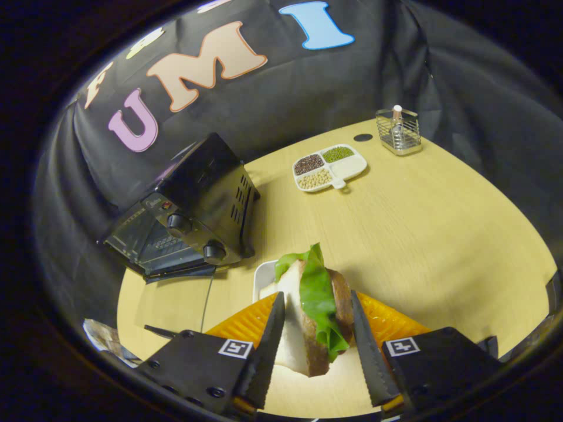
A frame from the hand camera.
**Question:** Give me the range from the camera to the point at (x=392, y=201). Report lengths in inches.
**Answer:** 10.4

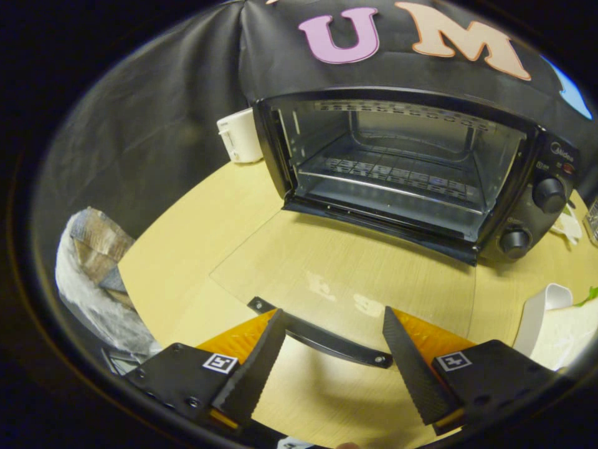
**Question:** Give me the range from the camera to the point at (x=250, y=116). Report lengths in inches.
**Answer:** 16.5

